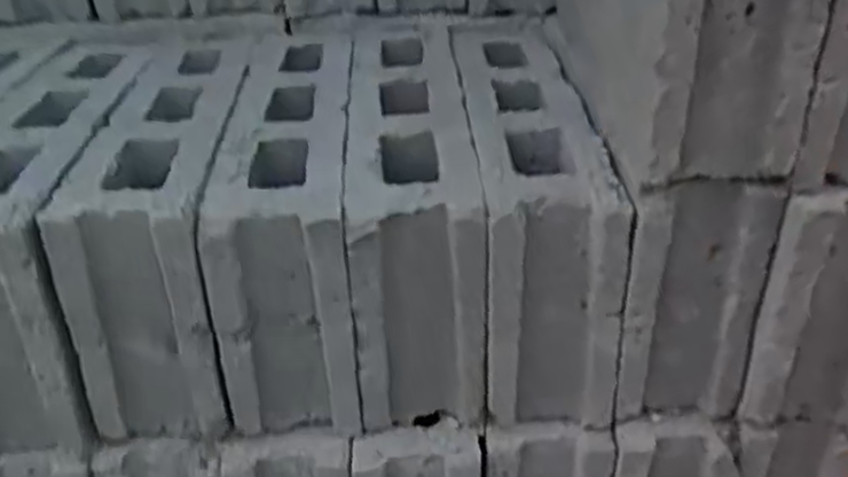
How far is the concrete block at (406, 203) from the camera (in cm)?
74.9
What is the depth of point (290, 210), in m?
0.691
